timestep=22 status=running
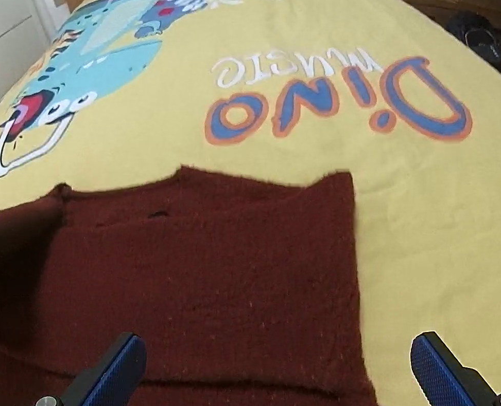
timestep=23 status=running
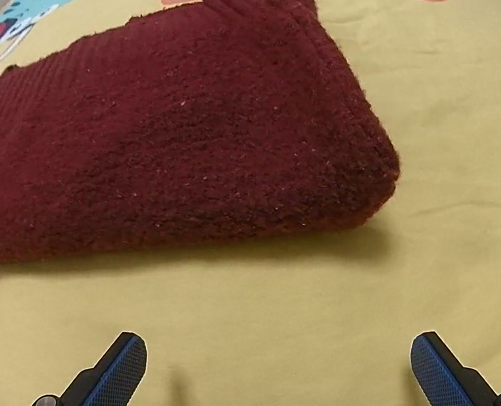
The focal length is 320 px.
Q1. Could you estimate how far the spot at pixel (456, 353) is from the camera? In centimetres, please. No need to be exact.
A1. 11 centimeters

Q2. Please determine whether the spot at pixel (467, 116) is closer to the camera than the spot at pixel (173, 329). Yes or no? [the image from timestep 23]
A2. No

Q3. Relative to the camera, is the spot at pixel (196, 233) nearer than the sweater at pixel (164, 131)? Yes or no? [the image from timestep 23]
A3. Yes

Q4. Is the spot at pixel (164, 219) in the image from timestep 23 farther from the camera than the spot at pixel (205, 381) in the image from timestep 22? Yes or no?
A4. No

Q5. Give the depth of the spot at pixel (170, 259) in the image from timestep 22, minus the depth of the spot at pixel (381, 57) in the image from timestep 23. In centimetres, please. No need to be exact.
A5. 6 centimeters

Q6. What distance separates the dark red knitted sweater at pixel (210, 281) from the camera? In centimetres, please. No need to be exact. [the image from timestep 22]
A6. 25 centimeters

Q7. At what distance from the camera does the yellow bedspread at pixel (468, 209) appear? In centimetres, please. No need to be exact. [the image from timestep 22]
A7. 26 centimeters

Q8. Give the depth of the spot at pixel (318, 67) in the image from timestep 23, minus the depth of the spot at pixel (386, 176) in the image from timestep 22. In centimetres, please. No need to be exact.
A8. -15 centimeters

